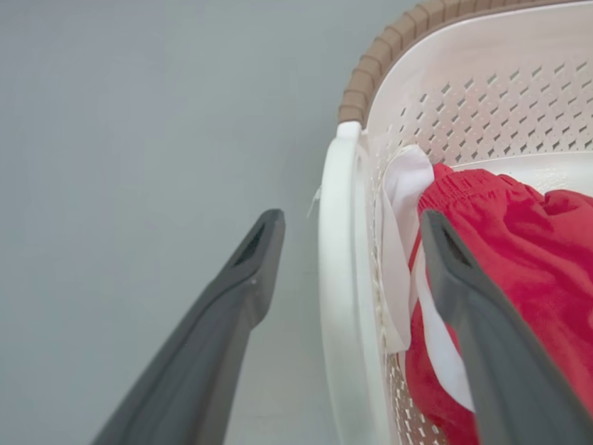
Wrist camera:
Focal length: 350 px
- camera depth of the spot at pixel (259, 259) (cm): 8.7
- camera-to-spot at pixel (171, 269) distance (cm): 27.5
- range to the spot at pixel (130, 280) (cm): 27.8
